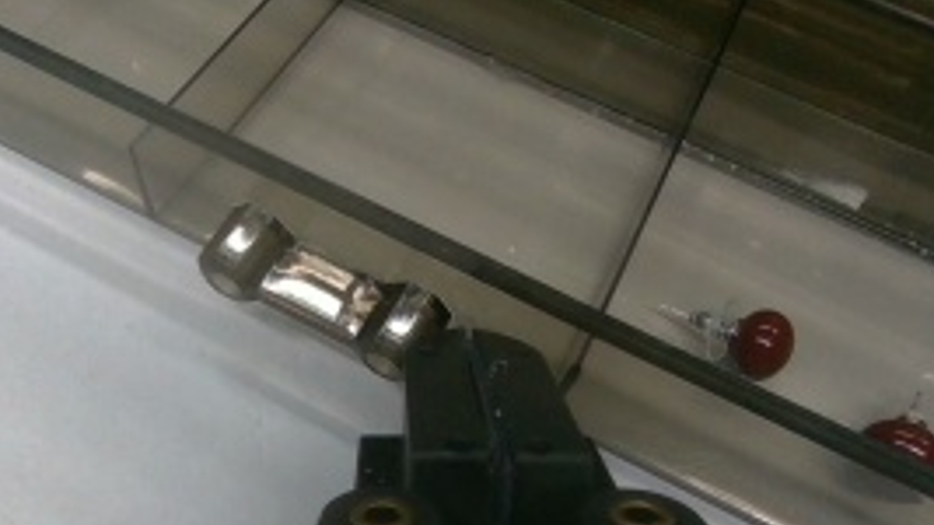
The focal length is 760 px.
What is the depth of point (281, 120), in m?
0.14
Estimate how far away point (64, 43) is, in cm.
14.6
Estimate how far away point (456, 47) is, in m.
0.15
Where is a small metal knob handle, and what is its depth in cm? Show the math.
Location: (379, 316)
Edges: (216, 238), (416, 338)
Size in pixels = sqrt((416 - 216)^2 + (338 - 238)^2) = 224 px
Actual size: about 2.8 cm
Depth = focal length * actual size / size in pixels = 760 * 2.8 / 224 = 9.5 cm
